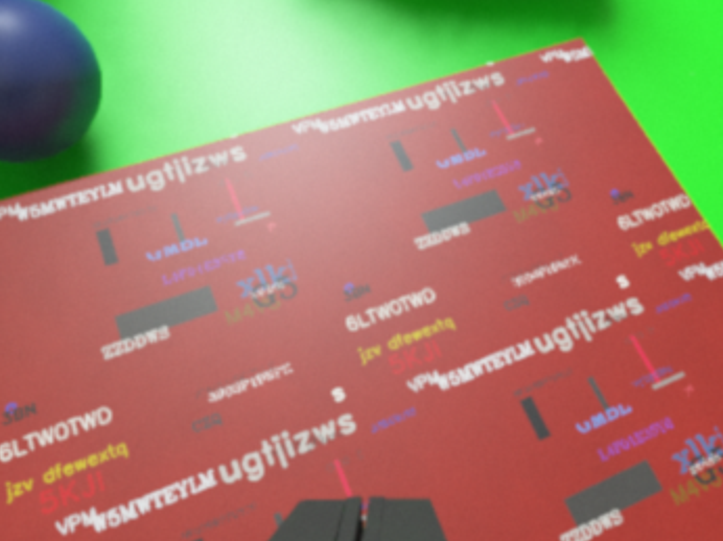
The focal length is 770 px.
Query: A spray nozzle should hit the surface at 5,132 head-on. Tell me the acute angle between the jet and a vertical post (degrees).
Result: 78
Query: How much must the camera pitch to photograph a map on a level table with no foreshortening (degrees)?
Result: 26
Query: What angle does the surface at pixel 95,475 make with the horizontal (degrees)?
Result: 0
